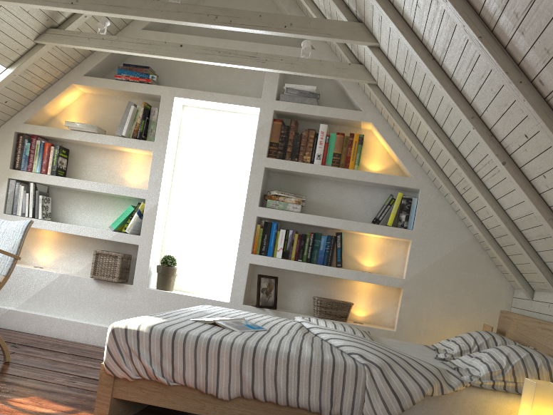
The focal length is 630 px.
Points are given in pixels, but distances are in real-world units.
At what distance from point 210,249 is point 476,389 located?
8.95 feet

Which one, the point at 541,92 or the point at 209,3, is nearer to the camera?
the point at 541,92

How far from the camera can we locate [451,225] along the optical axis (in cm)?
408

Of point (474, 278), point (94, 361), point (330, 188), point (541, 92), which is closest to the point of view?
point (541, 92)

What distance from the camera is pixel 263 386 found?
229 cm

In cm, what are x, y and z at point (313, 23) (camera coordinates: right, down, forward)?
(18, -87, 317)

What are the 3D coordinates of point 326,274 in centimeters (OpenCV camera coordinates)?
(33, 44, 415)

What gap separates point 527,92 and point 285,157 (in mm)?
2537

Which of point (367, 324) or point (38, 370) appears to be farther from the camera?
point (367, 324)

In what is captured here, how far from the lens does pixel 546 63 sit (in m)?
1.72

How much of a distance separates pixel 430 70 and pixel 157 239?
251 cm

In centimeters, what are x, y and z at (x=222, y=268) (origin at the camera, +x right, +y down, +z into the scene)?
(-40, 45, 463)

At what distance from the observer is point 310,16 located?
4.22 m

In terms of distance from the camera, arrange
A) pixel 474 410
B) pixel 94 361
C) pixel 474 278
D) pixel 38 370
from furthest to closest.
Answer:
pixel 474 278 → pixel 94 361 → pixel 38 370 → pixel 474 410

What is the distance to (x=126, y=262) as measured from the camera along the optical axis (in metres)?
4.46

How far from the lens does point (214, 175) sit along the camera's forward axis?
4710mm

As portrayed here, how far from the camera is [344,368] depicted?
226 cm

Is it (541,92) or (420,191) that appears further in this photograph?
(420,191)

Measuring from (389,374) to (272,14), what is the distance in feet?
6.12

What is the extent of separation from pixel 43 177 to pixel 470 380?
11.1 feet

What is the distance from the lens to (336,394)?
2239 mm

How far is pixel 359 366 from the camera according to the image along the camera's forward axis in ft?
7.47

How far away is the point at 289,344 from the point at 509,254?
1.63 metres
